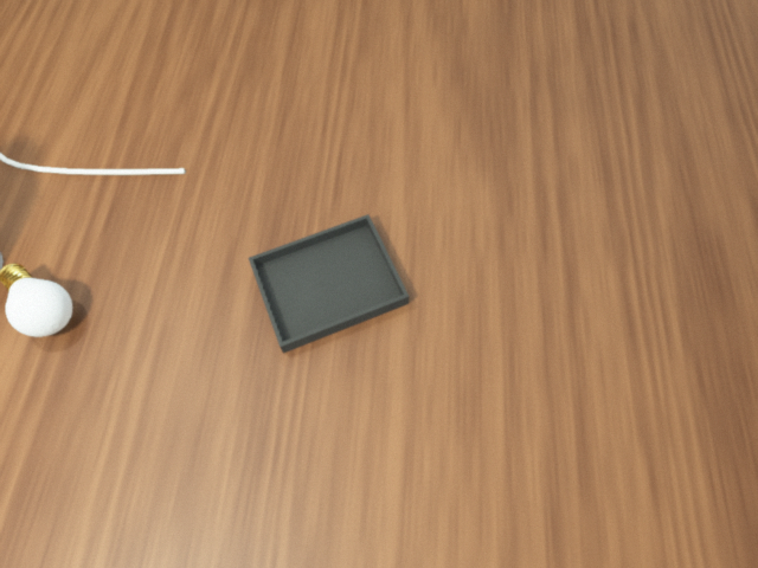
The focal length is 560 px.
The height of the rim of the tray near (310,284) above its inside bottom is 0.8 centimetres.
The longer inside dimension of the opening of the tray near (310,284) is 7.1 centimetres.
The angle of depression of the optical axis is 63°.
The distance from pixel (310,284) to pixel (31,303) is 14.5 centimetres.
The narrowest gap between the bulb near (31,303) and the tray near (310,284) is 9.9 centimetres.
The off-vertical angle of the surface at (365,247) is 90°.
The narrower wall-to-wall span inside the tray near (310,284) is 5.5 centimetres.
